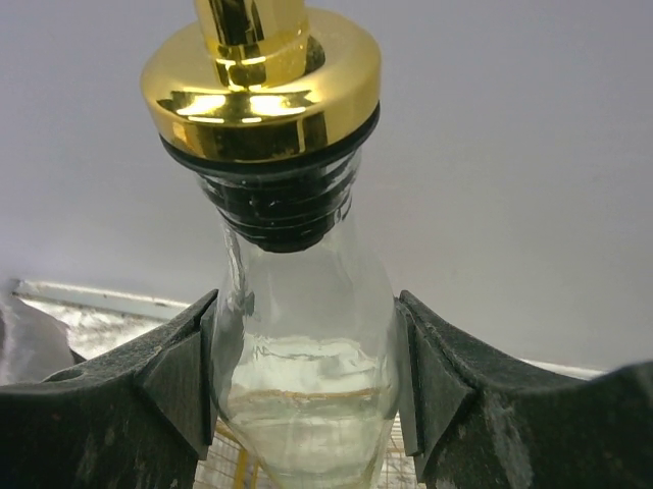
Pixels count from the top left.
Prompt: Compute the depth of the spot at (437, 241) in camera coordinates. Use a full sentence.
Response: The spot at (437, 241) has a depth from the camera of 0.308 meters.

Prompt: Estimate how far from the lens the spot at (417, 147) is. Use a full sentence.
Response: The spot at (417, 147) sits 0.237 meters from the camera.

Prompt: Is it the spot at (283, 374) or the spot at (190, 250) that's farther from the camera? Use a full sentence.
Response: As for the spot at (283, 374) and the spot at (190, 250), the farther away is the spot at (190, 250).

